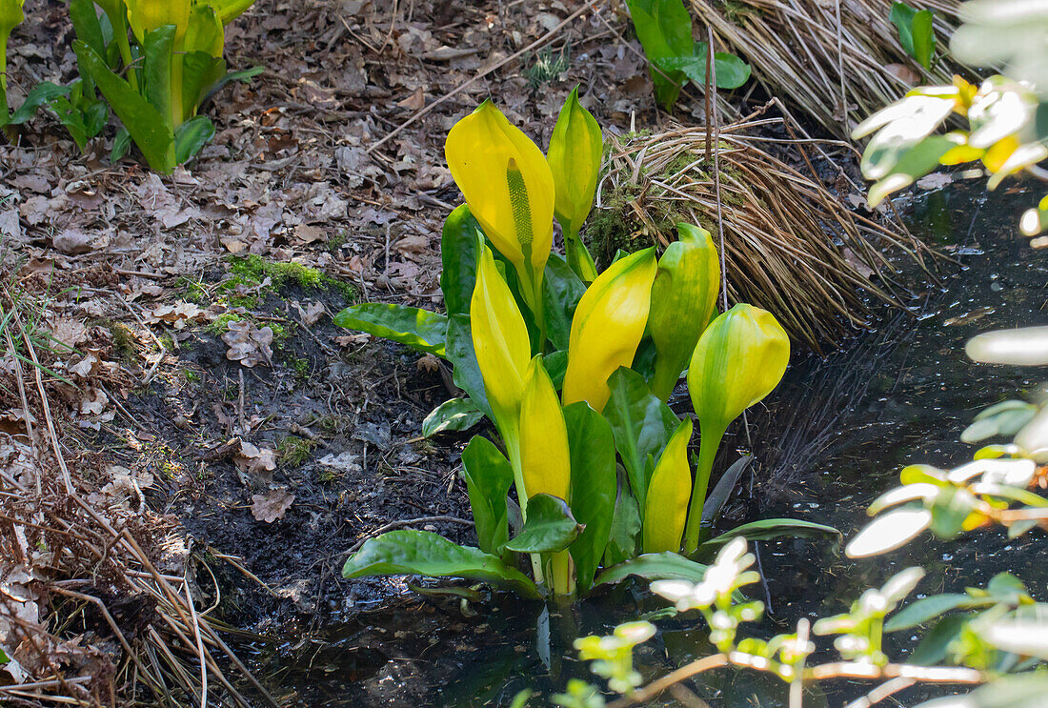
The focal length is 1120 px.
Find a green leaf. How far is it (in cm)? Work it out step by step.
Position in the image: (432, 560)
Edge pixels: (350, 556), (531, 579)
Size in the image = sqrt((531 - 350)^2 + (579 - 556)^2) = 182 px
True size: about 15.0 cm
Distance from the camera = focal length * true size / size in the image = 1120 * 15.0 / 182 = 92.3 cm
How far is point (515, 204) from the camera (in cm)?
99.1
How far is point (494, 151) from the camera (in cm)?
95.8
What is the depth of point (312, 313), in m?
1.325
